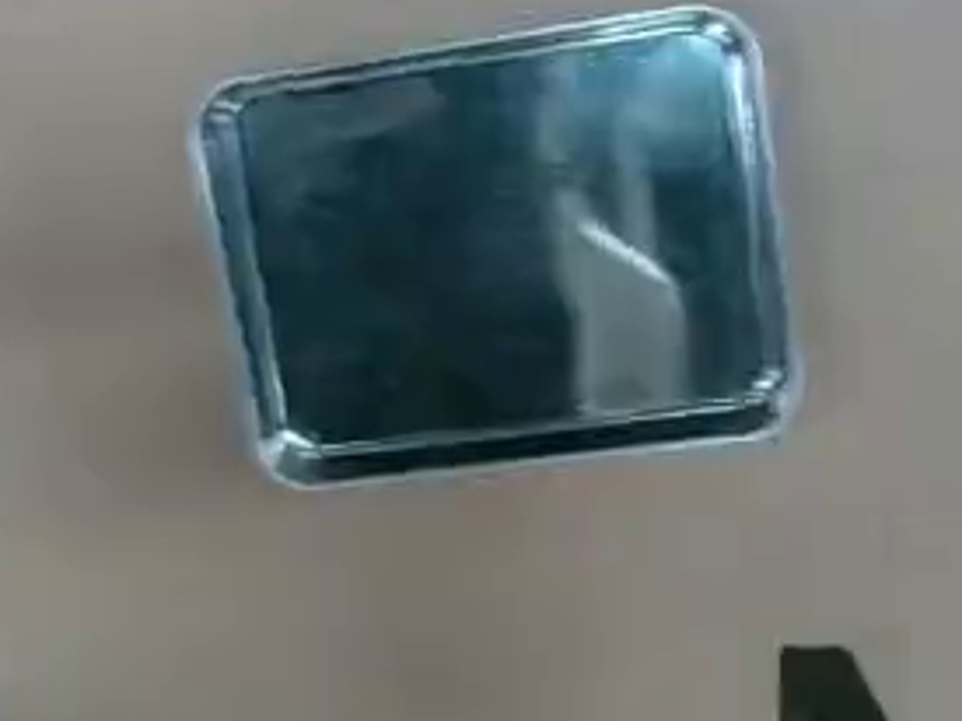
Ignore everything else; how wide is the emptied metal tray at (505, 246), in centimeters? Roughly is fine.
Around 26 centimeters
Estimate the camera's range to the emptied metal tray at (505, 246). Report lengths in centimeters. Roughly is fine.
Around 64 centimeters
